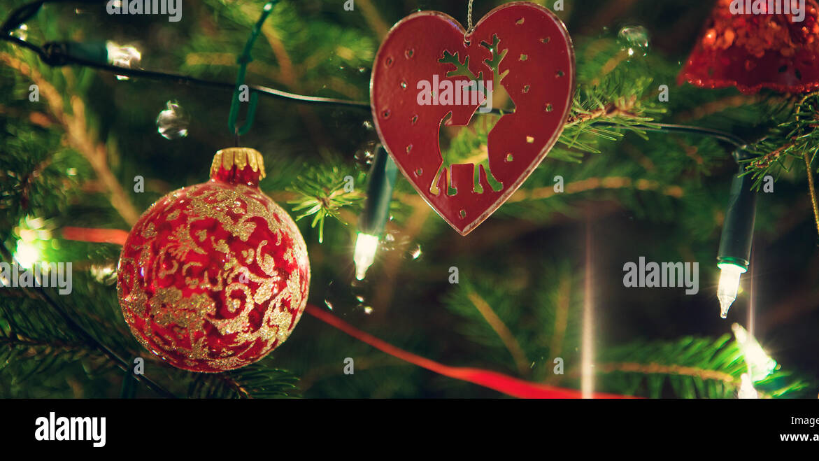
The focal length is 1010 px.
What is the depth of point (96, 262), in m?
0.413
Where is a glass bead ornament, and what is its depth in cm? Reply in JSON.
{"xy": [214, 270], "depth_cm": 30.3}
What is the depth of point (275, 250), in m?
0.310
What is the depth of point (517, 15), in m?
0.319
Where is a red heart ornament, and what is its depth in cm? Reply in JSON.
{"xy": [452, 100], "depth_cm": 32.5}
